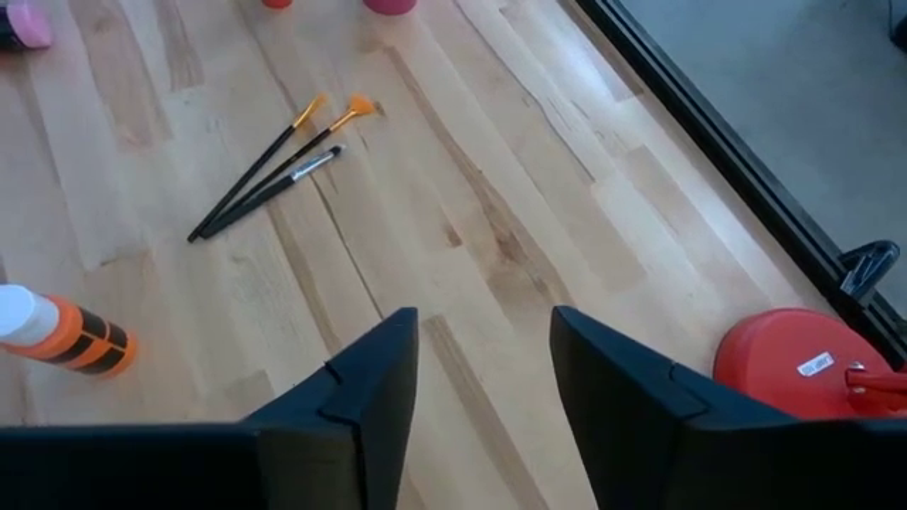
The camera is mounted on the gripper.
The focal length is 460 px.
**Question:** What is the projected distance from the fingertips to the orange white-capped bottle along the approach direction? Give it in millimetres. Number only.
**Answer:** 115

**Question:** Figure out whether the orange white-capped bottle lies left or right of the hand.
**Answer:** left

**Question:** Could you estimate how far the white cap is from the fingertips of the gripper? Give it in millimetres. Number only.
**Answer:** 248

